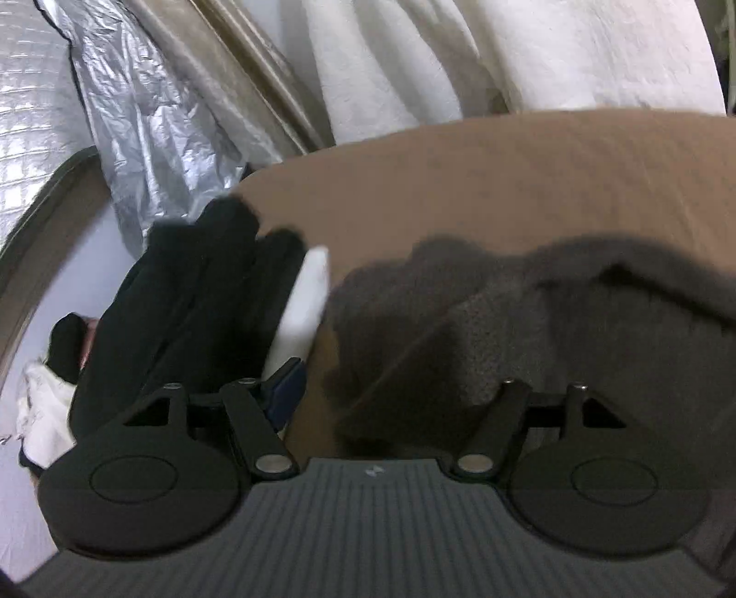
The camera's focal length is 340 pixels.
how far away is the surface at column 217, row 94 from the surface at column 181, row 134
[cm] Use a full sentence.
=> As the crow flies, the surface at column 181, row 134 to the surface at column 217, row 94 is 16.1 cm.
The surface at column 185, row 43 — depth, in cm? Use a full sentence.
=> From the viewpoint of this photo, the surface at column 185, row 43 is 68.1 cm away.
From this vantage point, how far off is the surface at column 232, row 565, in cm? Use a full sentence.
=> Along the camera's viewing axis, the surface at column 232, row 565 is 3.8 cm out.
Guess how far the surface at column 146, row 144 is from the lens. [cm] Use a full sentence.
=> From the viewpoint of this photo, the surface at column 146, row 144 is 76.5 cm away.
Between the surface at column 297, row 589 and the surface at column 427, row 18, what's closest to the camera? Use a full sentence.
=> Between the surface at column 427, row 18 and the surface at column 297, row 589, the nearer to the camera turns out to be the surface at column 297, row 589.
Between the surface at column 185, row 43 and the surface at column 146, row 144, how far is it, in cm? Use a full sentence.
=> A straight line from the surface at column 146, row 144 to the surface at column 185, row 43 would be 33.3 cm long.
